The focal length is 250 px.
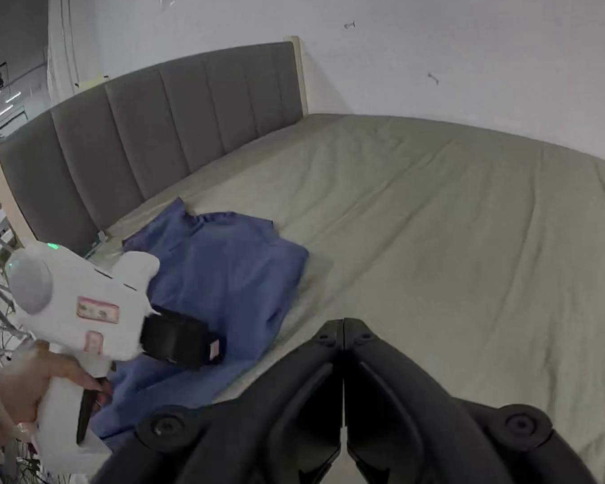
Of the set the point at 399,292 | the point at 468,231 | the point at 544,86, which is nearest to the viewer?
the point at 399,292

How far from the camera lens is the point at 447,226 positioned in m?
0.351

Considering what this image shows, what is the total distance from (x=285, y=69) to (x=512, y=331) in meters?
1.105

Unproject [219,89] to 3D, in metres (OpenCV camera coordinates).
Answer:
(-0.285, -0.481, 0.706)

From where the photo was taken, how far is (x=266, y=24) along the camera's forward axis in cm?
91.2

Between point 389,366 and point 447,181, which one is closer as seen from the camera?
point 389,366

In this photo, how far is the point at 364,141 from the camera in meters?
0.680

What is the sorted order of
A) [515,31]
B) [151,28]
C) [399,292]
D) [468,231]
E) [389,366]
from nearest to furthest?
[389,366], [399,292], [468,231], [515,31], [151,28]

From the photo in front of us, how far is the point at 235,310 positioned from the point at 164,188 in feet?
1.787

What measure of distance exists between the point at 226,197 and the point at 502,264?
535 millimetres

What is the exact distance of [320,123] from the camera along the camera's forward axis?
3.010ft

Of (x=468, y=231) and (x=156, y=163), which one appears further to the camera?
(x=156, y=163)

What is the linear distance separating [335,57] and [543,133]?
0.881 m

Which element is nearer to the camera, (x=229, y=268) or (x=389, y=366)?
(x=389, y=366)

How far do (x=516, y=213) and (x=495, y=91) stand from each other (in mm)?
604

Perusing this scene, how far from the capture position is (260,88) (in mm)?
831

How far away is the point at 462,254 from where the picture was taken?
0.304 m

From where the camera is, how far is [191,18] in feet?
3.564

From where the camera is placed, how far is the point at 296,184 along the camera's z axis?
0.537 meters

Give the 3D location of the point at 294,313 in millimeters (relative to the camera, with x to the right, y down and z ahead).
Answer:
(-11, 84, 294)

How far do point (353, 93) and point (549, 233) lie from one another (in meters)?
0.916

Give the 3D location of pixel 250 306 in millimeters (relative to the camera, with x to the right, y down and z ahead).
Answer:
(-66, 80, 310)

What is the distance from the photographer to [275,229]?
0.424 metres
